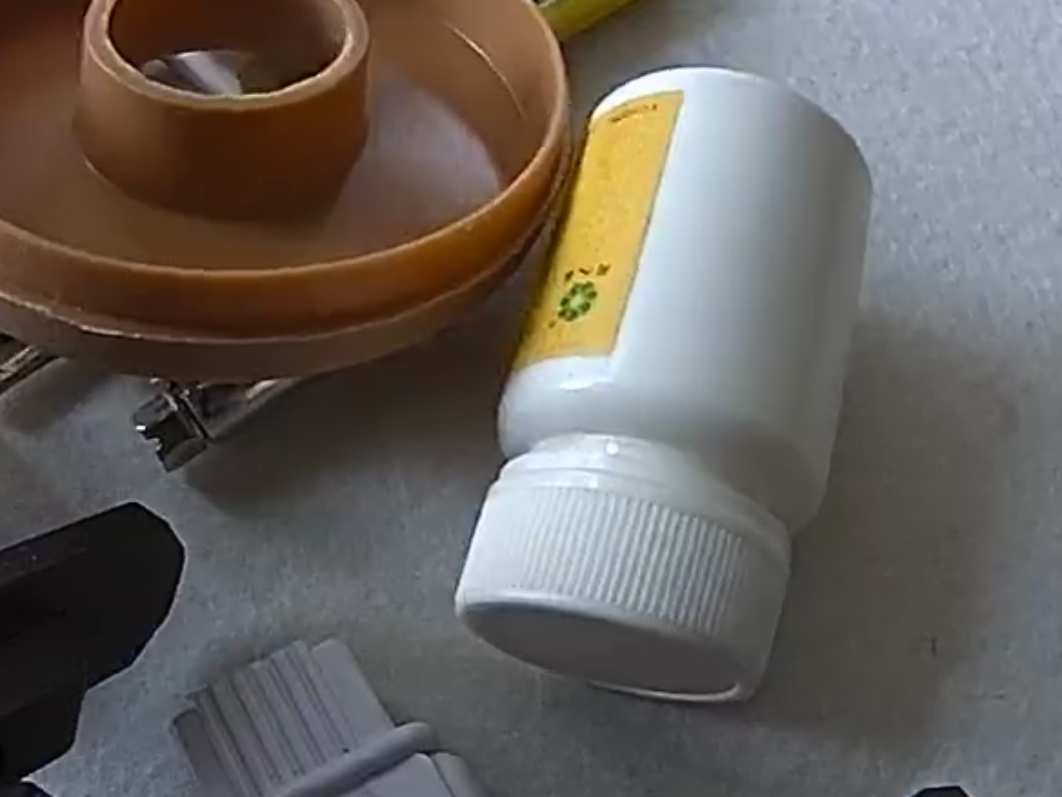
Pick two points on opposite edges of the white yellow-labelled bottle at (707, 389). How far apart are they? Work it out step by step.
Actual size: about 3.2 cm
Opposite edges: (519, 342), (838, 422)
Size in pixels = sqrt((838 - 519)^2 + (422 - 342)^2) = 329 px
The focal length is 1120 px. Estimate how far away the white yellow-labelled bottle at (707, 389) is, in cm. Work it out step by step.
Depth = focal length * actual size / size in pixels = 1120 * 3.2 / 329 = 10.9 cm
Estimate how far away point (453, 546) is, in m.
0.13
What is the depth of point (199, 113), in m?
0.11
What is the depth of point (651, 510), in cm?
9.8
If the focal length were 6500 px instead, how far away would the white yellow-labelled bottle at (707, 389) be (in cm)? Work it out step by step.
Depth = focal length * actual size / size in pixels = 6500 * 3.2 / 329 = 63.2 cm
